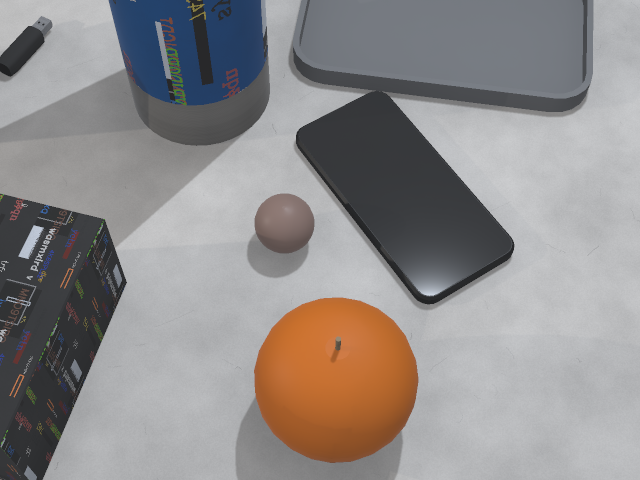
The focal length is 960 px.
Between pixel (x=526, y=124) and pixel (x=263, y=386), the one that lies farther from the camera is pixel (x=526, y=124).
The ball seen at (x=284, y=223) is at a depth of 53.3 cm.
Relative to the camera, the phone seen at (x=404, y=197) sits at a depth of 57.0 cm.
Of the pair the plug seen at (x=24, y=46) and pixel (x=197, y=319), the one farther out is the plug seen at (x=24, y=46).
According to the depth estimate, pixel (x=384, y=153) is 58.7 cm from the camera.
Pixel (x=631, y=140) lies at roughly 60.3 cm from the camera.
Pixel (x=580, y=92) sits 60.5 cm from the camera.
